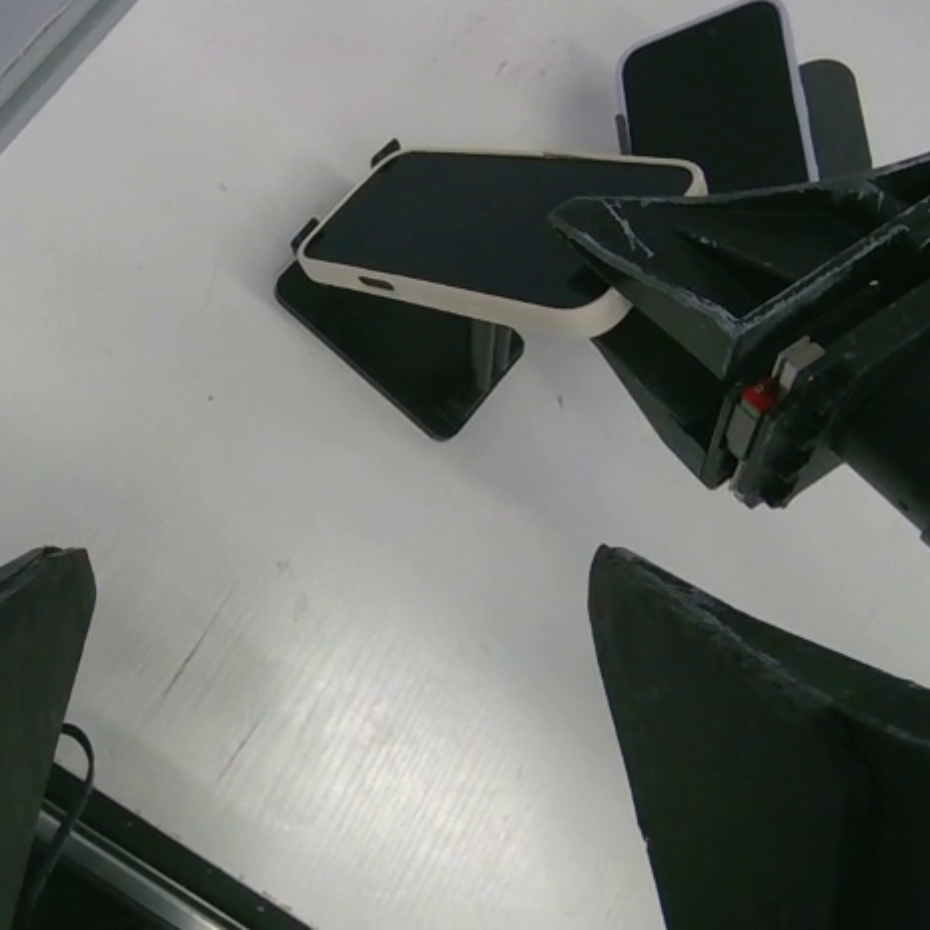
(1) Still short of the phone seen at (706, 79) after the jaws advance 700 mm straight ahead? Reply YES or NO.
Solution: NO
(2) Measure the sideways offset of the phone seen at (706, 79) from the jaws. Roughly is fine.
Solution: 162 mm to the right
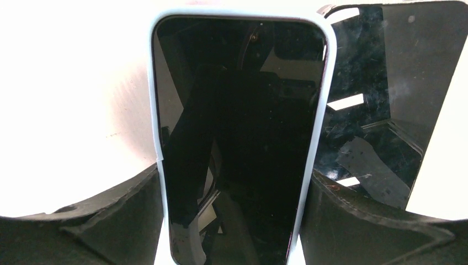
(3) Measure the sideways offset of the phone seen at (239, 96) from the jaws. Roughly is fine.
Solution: 4 mm to the right
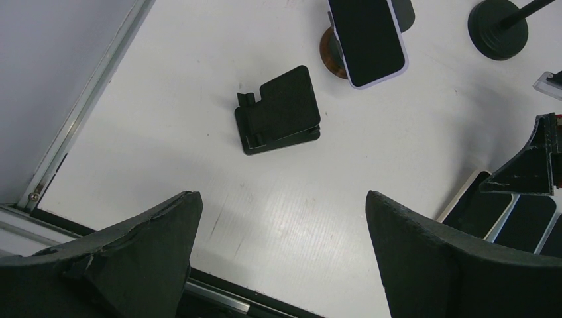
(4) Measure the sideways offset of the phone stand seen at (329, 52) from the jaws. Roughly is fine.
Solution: 67 mm to the right
